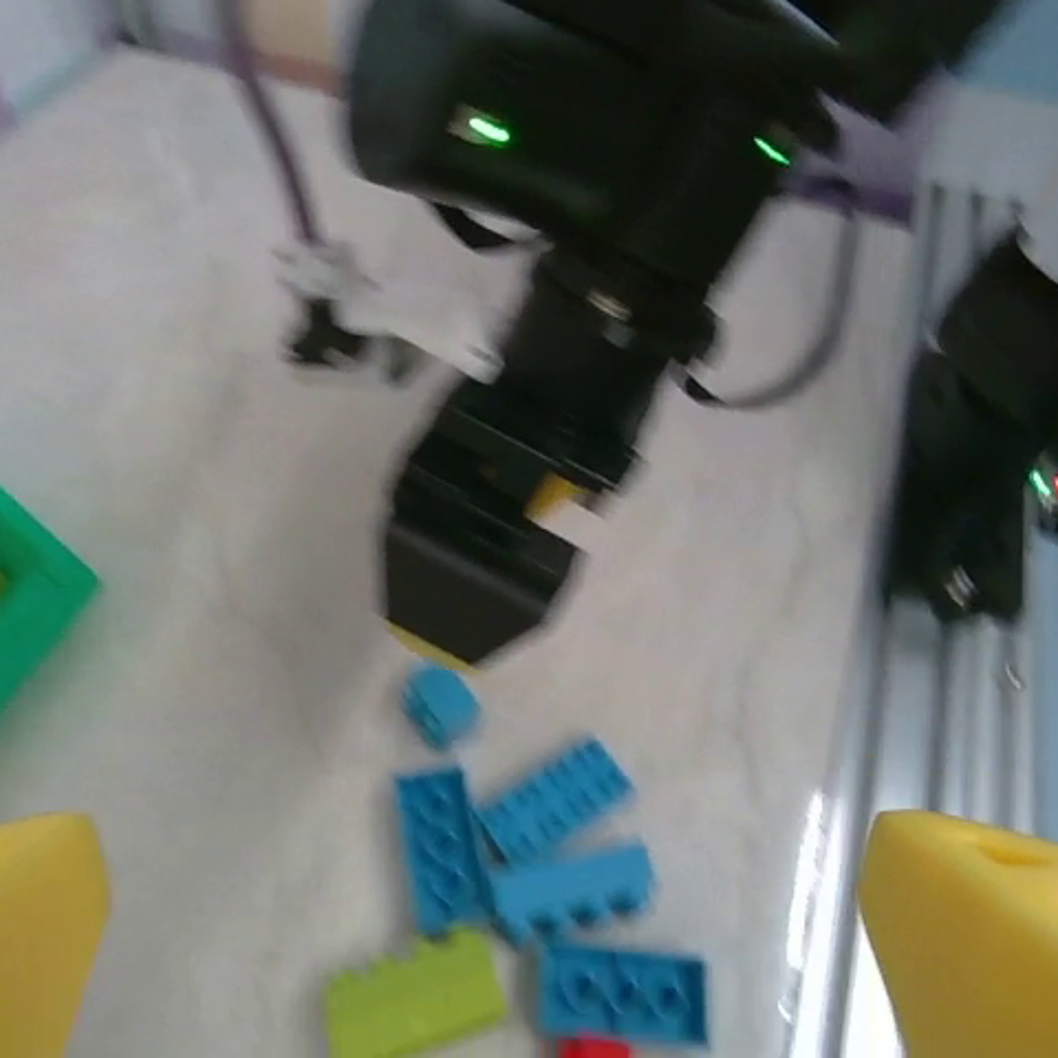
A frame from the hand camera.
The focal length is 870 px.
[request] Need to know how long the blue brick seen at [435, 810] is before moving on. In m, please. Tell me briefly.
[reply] It comes to about 0.062 metres.
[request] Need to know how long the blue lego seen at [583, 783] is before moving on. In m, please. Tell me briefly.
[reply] It comes to about 0.064 metres.
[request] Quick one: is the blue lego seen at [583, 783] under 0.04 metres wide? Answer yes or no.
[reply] yes
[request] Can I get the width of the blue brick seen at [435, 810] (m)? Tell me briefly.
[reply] I'd say 0.031 metres.
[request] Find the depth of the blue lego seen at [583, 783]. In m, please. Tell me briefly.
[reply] It's roughly 0.374 metres from the lens.
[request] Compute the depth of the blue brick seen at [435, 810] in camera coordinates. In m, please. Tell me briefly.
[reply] Somewhere near 0.366 metres.
